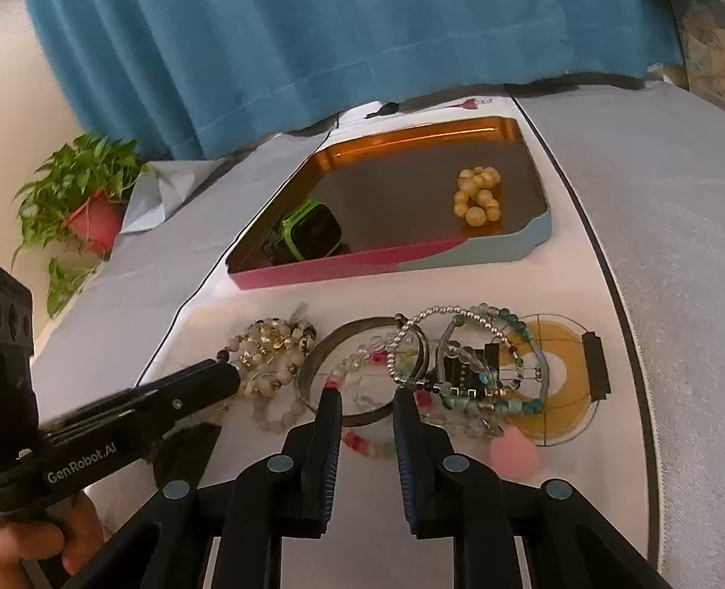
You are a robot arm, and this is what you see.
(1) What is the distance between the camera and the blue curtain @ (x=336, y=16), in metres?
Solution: 0.450
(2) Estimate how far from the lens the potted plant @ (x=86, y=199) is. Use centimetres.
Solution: 54.5
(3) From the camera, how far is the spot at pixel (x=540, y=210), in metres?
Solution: 0.193
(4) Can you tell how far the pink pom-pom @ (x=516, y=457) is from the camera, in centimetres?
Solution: 10.4
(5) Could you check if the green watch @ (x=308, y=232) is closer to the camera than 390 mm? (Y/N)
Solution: Y
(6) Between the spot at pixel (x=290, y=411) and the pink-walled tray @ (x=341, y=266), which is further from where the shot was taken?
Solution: pink-walled tray @ (x=341, y=266)
